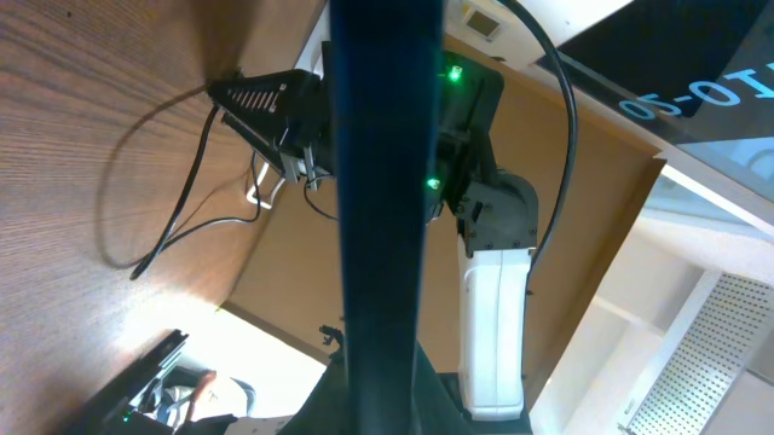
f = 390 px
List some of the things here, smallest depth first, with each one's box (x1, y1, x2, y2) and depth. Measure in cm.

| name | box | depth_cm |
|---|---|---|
| black cable | [131, 105, 261, 280] | 40.0 |
| black sign | [560, 0, 774, 144] | 70.8 |
| brown cardboard panel | [230, 72, 655, 376] | 97.4 |
| white perforated panel | [628, 274, 774, 435] | 191.9 |

